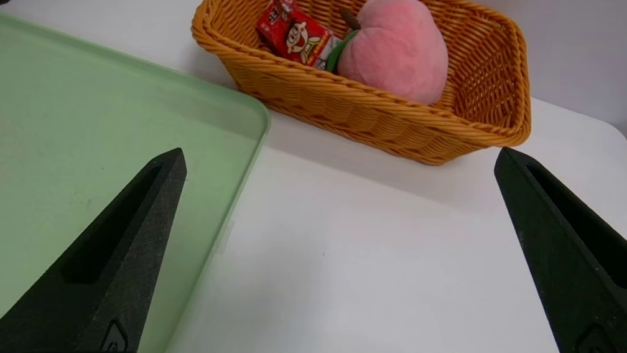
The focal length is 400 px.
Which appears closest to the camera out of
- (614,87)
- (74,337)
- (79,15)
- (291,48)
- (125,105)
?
(74,337)

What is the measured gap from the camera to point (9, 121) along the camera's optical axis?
335mm

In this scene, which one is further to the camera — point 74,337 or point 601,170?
point 601,170

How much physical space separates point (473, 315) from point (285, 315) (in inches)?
5.89

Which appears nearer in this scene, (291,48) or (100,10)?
(291,48)

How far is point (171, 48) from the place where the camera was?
0.423 metres

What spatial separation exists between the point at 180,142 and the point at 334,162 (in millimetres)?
140

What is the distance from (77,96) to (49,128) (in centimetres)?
4.2

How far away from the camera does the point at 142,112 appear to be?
36.6 centimetres

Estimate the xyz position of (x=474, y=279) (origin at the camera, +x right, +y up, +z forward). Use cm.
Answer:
(13.5, -8.6, 34.0)

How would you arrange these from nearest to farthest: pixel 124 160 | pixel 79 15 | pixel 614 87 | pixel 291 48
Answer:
pixel 124 160
pixel 291 48
pixel 79 15
pixel 614 87

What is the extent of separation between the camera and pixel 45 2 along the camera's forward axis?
42.8 cm

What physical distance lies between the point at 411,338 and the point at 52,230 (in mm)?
277

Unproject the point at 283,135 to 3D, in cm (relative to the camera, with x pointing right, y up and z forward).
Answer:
(-2.9, 3.9, 38.7)

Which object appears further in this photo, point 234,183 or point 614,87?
point 614,87

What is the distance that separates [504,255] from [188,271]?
26.9 centimetres

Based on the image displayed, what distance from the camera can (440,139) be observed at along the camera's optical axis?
0.344 m

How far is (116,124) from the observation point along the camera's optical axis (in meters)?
0.353

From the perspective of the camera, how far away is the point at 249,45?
415 millimetres

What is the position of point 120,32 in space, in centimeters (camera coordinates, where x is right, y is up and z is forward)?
(-20.5, 15.3, 42.3)

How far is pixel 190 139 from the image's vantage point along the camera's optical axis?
0.360 meters

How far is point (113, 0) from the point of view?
0.451m

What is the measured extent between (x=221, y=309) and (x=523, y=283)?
9.95 inches
